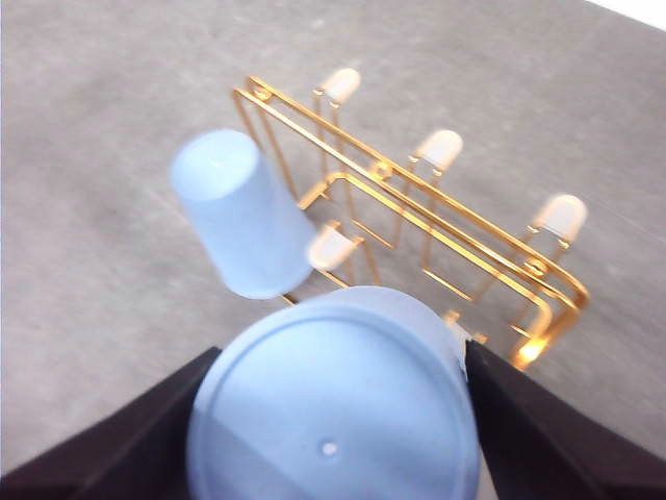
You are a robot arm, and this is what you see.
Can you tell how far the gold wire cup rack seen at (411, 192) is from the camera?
0.433 metres.
